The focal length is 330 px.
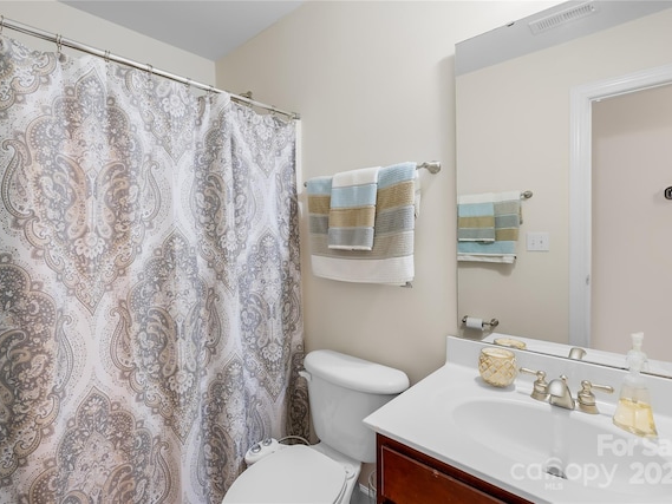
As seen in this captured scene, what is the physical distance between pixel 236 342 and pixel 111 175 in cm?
78

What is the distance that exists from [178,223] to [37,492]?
921 millimetres

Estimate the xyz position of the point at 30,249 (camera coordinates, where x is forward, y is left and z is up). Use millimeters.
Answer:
(994, 899, 7)

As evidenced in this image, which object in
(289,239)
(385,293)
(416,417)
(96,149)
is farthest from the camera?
(289,239)

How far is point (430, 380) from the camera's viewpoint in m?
1.10

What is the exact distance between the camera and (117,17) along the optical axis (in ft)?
5.55

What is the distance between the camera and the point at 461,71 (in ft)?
3.74

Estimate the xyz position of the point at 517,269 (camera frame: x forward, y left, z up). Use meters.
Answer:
(1.10, -0.61, -0.06)

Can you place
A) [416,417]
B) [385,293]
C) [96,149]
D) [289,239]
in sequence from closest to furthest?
[416,417], [96,149], [385,293], [289,239]

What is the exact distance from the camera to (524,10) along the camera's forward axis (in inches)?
40.9

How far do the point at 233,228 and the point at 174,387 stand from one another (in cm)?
65

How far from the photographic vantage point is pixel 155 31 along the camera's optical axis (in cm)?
180

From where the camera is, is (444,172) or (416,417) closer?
(416,417)

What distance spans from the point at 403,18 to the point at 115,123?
112 cm

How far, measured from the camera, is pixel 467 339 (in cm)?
119

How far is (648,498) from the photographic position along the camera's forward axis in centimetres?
60

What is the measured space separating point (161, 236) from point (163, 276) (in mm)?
150

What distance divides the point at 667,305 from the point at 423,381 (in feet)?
2.30

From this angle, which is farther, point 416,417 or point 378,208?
point 378,208

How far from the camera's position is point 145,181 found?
121 cm

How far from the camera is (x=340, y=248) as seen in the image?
4.51 ft

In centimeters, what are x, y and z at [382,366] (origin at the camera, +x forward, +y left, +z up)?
(137, -19, -47)

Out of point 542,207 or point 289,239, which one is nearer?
point 542,207
